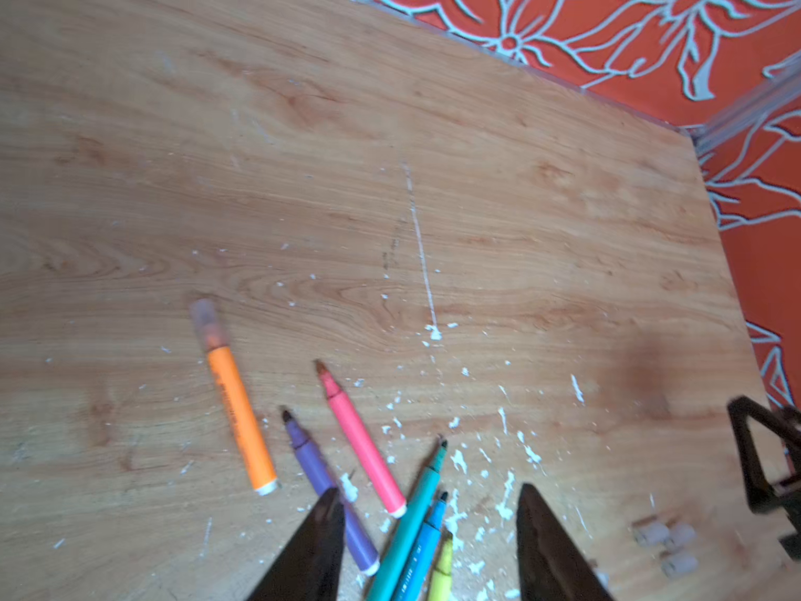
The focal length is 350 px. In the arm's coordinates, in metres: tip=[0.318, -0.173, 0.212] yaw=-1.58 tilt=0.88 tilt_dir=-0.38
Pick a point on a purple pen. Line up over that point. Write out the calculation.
Purple pen: pixel (308, 452)
Where the gripper would land: (317, 463)
Gap right in the image ≈ -0.007 m
Gap up in the image ≈ 0.007 m
Image right, in the arm's axes = (cos(yaw), sin(yaw)) = (cos(-1.58), sin(-1.58)) = (-0.009, -1.000)
Image up, in the arm's axes = (-sin(yaw), cos(yaw)) = (1.000, -0.009)
Move = gap right × image right + gap up × image up = -0.007 × (-0.009, -1.000) + 0.007 × (1.000, -0.009) = (0.007, 0.007) m
Goal = tip + move = (0.318, -0.173) + (0.007, 0.007) = (0.325, -0.166) m
Length of the move = √(0.007² + 0.007²) = 0.010 m
Already lined up (within 0.02 m)? 0.010 < 0.02, so yes
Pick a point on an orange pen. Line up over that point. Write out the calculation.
Orange pen: pixel (210, 332)
Where the gripper would land: (317, 463)
Gap right in the image ≈ -0.082 m
Gap up in the image ≈ 0.083 m
Image right, in the arm's axes = (cos(yaw), sin(yaw)) = (cos(-1.58), sin(-1.58)) = (-0.009, -1.000)
Image up, in the arm's axes = (-sin(yaw), cos(yaw)) = (1.000, -0.009)
Move = gap right × image right + gap up × image up = -0.082 × (-0.009, -1.000) + 0.083 × (1.000, -0.009) = (0.084, 0.081) m
Goal = tip + move = (0.318, -0.173) + (0.084, 0.081) = (0.402, -0.092) m
Length of the move = √(0.084² + 0.081²) = 0.117 m
Already lined up (within 0.02 m)? 0.117 ≥ 0.02, so no
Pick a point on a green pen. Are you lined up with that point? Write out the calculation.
Green pen: pixel (392, 566)
Where the gripper would land: (317, 463)
Gap right in the image ≈ 0.059 m
Gap up in the image ≈ -0.066 m
Image right, in the arm's axes = (cos(yaw), sin(yaw)) = (cos(-1.58), sin(-1.58)) = (-0.009, -1.000)
Image up, in the arm's axes = (-sin(yaw), cos(yaw)) = (1.000, -0.009)
Move = gap right × image right + gap up × image up = 0.059 × (-0.009, -1.000) + (-0.066) × (1.000, -0.009) = (-0.067, -0.058) m
Goal = tip + move = (0.318, -0.173) + (-0.067, -0.058) = (0.251, -0.231) m
Length of the move = √((-0.067)² + (-0.058)²) = 0.089 m
Lined up (within 0.02 m)? 0.089 ≥ 0.02, so no
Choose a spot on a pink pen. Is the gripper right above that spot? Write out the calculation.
Pink pen: pixel (371, 461)
Where the gripper would land: (317, 463)
Gap right in the image ≈ 0.041 m
Gap up in the image ≈ 0.000 m
Image right, in the arm's axes = (cos(yaw), sin(yaw)) = (cos(-1.58), sin(-1.58)) = (-0.009, -1.000)
Image up, in the arm's axes = (-sin(yaw), cos(yaw)) = (1.000, -0.009)
Move = gap right × image right + gap up × image up = 0.041 × (-0.009, -1.000) + 0.000 × (1.000, -0.009) = (0.000, -0.041) m
Goal = tip + move = (0.318, -0.173) + (0.000, -0.041) = (0.318, -0.214) m
Length of the move = √(0.000² + (-0.041)²) = 0.041 m
Lined up (within 0.02 m)? 0.041 ≥ 0.02, so no
